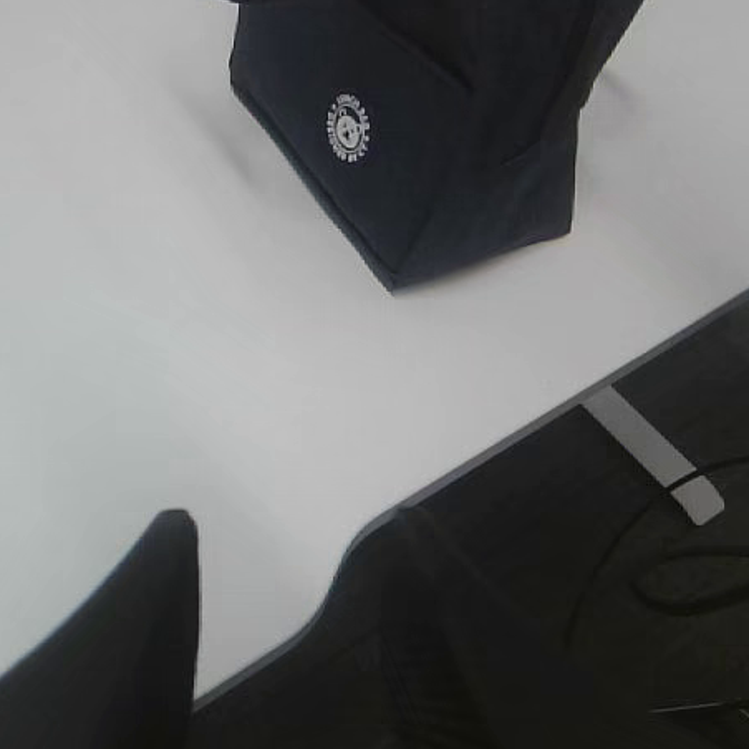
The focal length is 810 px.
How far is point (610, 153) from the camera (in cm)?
52.4
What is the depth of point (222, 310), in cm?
45.0
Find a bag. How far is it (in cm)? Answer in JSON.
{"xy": [420, 101], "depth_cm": 40.0}
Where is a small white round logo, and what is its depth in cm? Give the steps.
Location: (347, 118)
Opposite edges: (348, 95), (348, 161)
Span in the image = 161 - 95 = 66 px
Physical span ≈ 3.5 cm
Depth = focal length × physical span / span in the image = 810 × 3.5 / 66 = 43.0 cm
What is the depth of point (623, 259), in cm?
47.2
